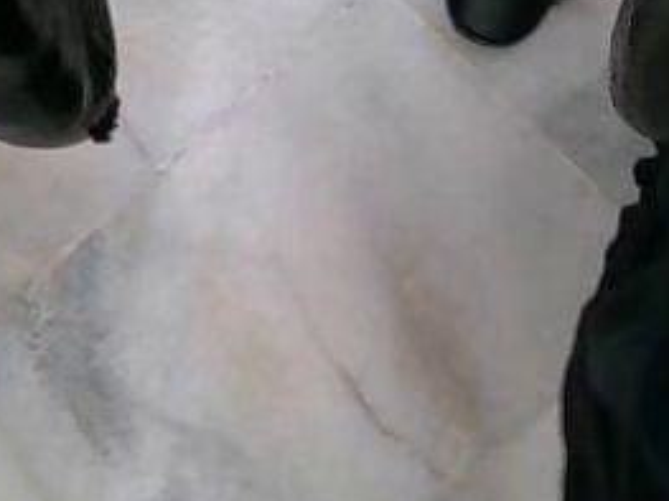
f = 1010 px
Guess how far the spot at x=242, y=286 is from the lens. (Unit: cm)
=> The distance between the camera and the spot at x=242, y=286 comes out to 66.3 cm.
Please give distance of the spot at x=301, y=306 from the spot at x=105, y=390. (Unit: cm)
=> A straight line from the spot at x=301, y=306 to the spot at x=105, y=390 would be 14.2 cm long.
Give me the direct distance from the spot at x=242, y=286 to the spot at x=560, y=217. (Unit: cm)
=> A string stretched from the spot at x=242, y=286 to the spot at x=560, y=217 would measure 20.8 cm.
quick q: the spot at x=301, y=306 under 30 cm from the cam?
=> No.
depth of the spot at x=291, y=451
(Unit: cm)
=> In this image, the depth of the spot at x=291, y=451 is roughly 66.8 cm.
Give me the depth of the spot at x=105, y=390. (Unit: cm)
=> The distance between the lens and the spot at x=105, y=390 is 67.6 cm.
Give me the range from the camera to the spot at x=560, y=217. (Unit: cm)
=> In camera coordinates, the spot at x=560, y=217 has a depth of 64.0 cm.
